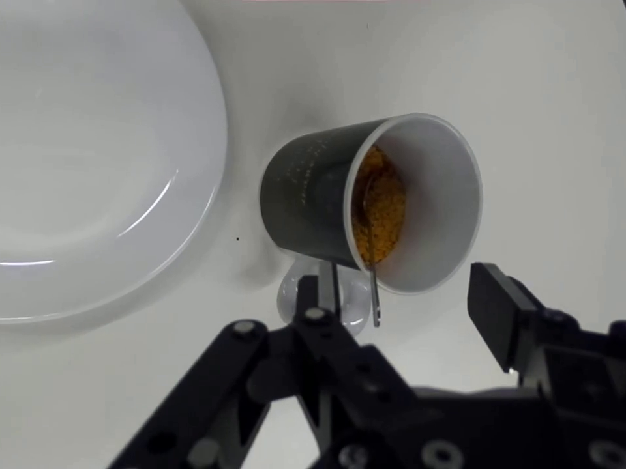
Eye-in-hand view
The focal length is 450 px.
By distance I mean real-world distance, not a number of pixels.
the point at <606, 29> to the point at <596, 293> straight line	27.3 centimetres.
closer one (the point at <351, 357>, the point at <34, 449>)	The point at <351, 357>.
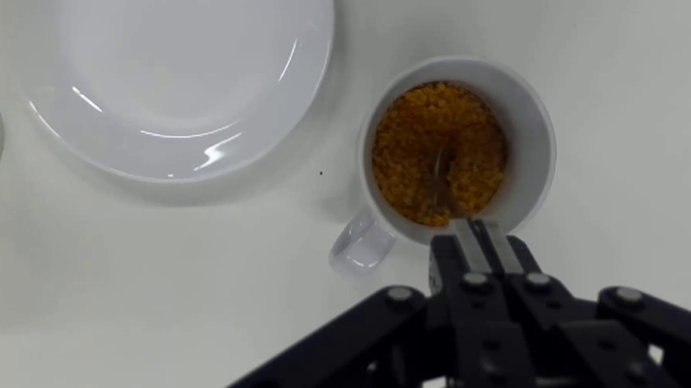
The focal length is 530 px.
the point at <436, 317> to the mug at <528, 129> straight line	15.7 centimetres.
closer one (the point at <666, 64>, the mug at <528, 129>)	The mug at <528, 129>.
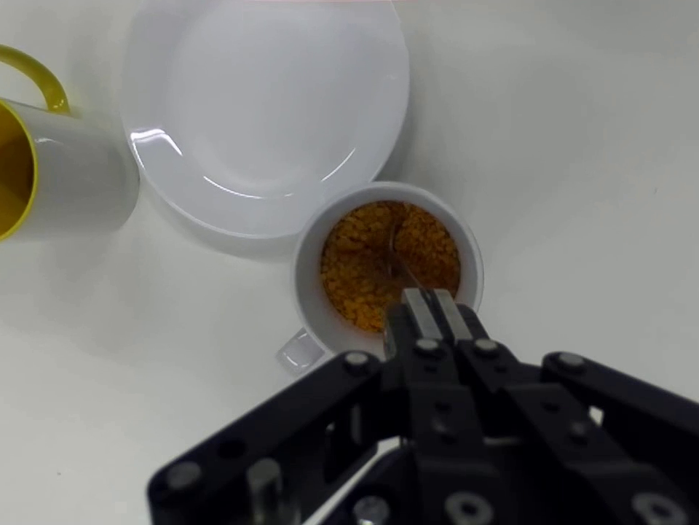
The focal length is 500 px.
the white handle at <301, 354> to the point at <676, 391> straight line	23.2 centimetres.
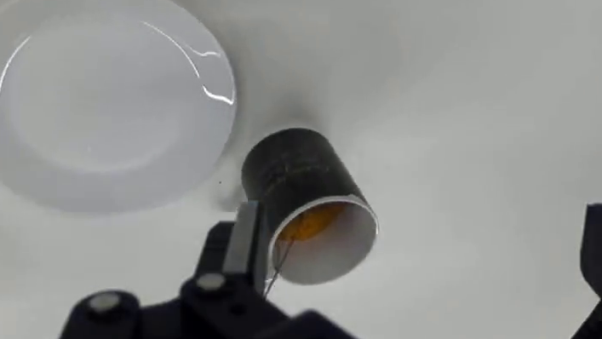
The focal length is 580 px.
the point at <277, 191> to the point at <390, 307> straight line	30.4 centimetres.
